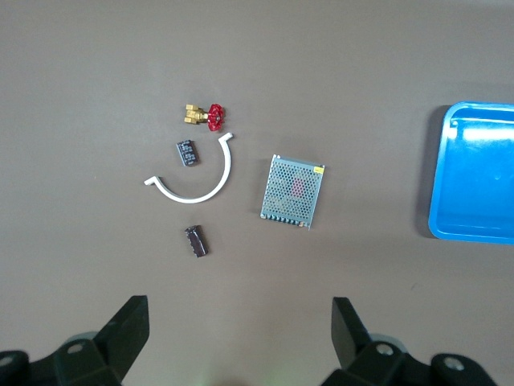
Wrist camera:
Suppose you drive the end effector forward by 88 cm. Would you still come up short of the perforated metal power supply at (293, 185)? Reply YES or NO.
NO
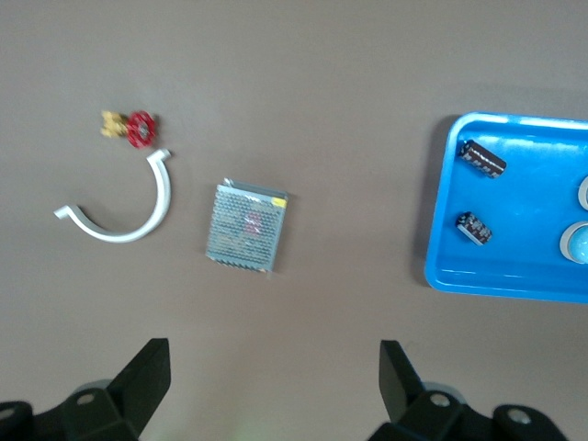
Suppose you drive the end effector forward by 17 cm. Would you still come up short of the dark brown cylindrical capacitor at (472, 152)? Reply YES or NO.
YES
